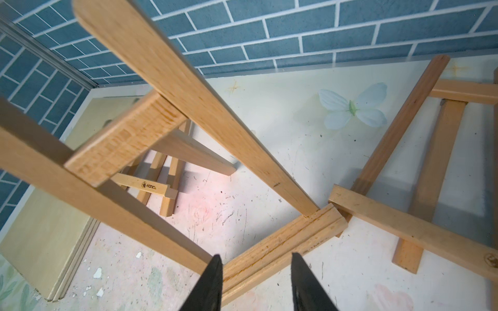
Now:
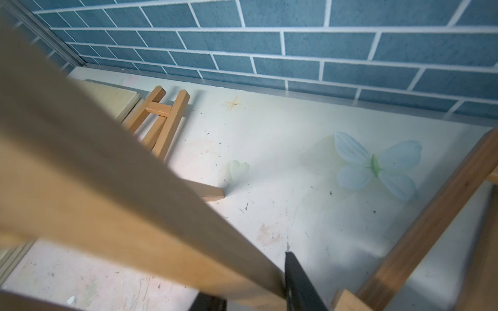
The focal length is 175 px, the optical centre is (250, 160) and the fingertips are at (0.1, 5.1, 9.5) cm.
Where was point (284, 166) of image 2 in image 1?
[282, 125]
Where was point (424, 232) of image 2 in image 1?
[388, 140]
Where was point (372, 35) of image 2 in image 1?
[333, 6]
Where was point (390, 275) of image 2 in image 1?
[367, 174]
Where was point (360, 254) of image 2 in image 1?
[347, 171]
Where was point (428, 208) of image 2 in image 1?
[390, 125]
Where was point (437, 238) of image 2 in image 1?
[398, 142]
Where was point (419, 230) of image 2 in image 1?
[384, 140]
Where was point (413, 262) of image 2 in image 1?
[382, 161]
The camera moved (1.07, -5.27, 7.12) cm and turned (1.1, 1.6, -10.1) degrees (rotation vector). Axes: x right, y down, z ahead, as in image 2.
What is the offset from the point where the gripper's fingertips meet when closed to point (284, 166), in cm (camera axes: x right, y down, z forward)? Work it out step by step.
Match in image 1: (282, 125)
Lens distortion: small, but non-square pixels can throw off triangulation
Estimated depth ≈ 26.5 cm
Right of the camera = (x − centre x) × depth / focal length = (284 − 250) × 26.5 / 175 = 5.1 cm
Down from the camera = (y − centre y) × depth / focal length = (166 − 160) × 26.5 / 175 = 0.9 cm
From the fingertips = (right, down, depth) − fingertips = (5.1, 0.9, 26.5) − (0.1, 5.1, 9.5) = (5.0, -4.2, 17.0) cm
Between the fingers? no
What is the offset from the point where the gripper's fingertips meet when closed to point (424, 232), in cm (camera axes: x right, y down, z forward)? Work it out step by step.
Match in image 1: (388, 140)
Lens distortion: small, but non-square pixels can throw off triangulation
Estimated depth ≈ 17.1 cm
Right of the camera ≈ 17.1 cm
Down from the camera ≈ 6.6 cm
From the fingertips = (right, down, depth) − fingertips = (17.1, 6.6, 17.1) − (0.1, 5.1, 9.5) = (17.0, 1.5, 7.6) cm
Between the fingers? no
